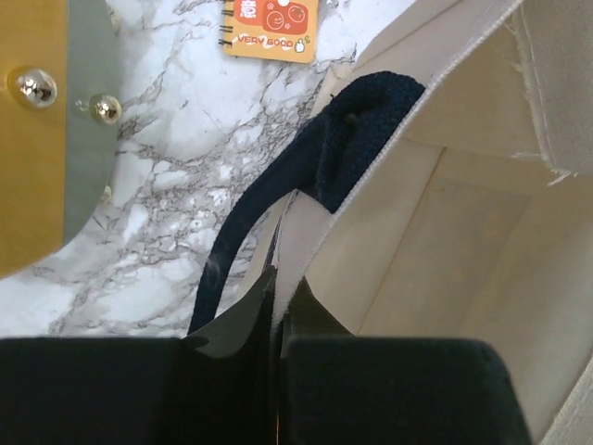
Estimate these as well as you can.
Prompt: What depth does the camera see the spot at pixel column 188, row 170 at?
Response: Approximately 13.7 in.

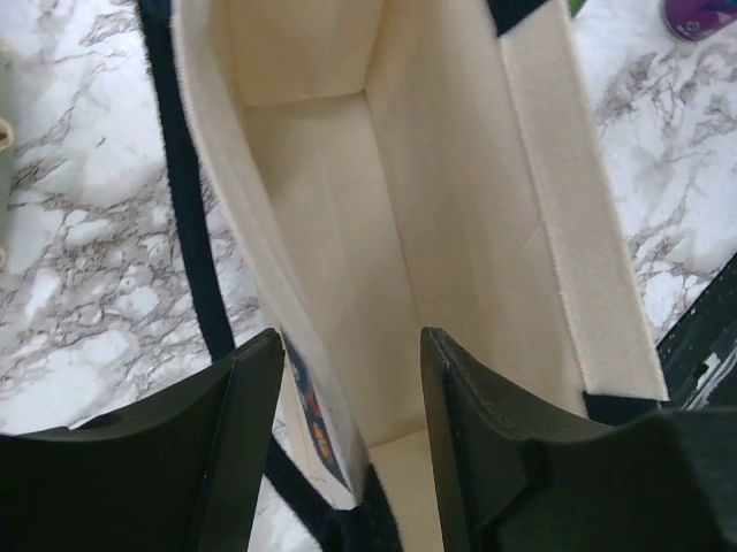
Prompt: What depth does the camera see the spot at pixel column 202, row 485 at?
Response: Approximately 3.1 in.

